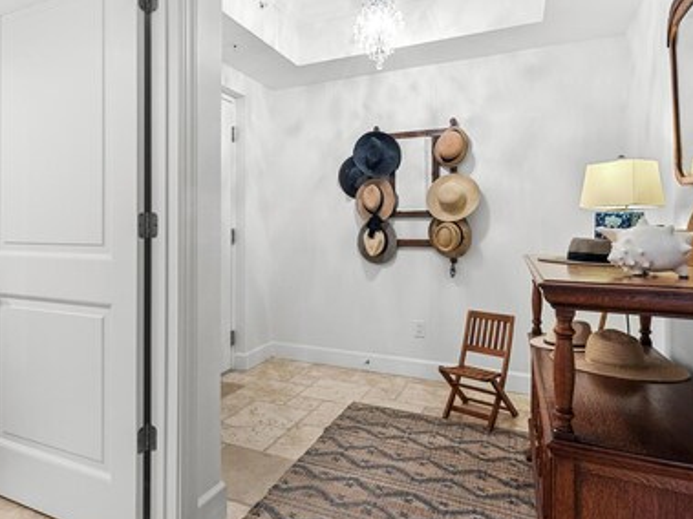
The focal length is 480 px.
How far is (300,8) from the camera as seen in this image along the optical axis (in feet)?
11.0

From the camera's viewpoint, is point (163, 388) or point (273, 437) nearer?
point (163, 388)

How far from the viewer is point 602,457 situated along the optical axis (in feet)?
3.93

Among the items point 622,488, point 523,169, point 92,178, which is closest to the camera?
point 622,488

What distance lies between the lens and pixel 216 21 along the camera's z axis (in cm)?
171

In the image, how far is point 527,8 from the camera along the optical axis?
2.90 metres

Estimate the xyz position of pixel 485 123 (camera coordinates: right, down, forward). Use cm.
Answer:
(94, -97, 347)

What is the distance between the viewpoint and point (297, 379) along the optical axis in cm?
363

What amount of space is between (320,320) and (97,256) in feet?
8.25

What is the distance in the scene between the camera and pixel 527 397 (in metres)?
3.46

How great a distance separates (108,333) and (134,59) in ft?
3.23

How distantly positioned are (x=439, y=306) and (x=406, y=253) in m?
0.45

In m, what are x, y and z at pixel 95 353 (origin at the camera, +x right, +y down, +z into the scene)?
(-0.93, 0.35, 1.68)

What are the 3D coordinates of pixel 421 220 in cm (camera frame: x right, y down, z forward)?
(53, -31, 368)

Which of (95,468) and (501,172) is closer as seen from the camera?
(95,468)

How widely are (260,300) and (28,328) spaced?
2.32 m

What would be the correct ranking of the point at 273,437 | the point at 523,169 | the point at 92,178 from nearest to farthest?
the point at 92,178 < the point at 273,437 < the point at 523,169

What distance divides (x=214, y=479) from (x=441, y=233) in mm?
2294

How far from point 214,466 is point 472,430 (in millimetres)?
1571

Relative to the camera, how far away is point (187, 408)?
1665mm

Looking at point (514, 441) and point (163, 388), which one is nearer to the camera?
point (163, 388)

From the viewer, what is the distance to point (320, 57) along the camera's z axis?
3420 mm

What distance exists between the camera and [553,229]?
11.1 feet
